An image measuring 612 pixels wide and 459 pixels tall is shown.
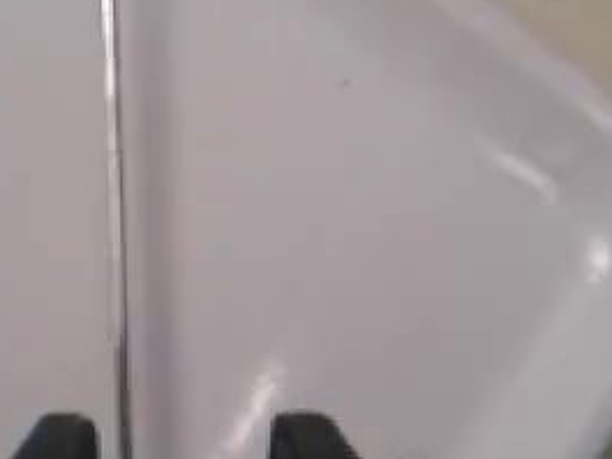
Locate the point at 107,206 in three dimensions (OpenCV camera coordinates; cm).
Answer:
(-3.5, -0.4, 20.0)

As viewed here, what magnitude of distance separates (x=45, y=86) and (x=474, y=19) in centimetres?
7.9

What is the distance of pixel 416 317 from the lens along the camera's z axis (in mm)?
208

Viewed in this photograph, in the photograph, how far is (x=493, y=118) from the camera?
0.707ft

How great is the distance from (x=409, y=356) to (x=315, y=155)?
0.131 feet

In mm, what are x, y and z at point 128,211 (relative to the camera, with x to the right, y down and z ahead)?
(-32, -3, 201)

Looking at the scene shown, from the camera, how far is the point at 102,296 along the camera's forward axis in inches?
7.78

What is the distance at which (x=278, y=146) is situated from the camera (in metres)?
0.21

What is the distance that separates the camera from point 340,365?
0.20m

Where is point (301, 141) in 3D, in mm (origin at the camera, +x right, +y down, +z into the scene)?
(-1, -16, 209)

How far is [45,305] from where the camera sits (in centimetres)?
19.5

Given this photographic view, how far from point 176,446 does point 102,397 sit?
0.01 metres

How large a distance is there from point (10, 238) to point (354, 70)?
0.231ft

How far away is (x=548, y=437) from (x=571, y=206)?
0.140 ft

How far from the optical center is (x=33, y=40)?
201 mm

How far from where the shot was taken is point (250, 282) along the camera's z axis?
8.00 inches

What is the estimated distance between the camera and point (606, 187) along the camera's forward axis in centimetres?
21.4

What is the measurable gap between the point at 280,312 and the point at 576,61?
7.6 cm
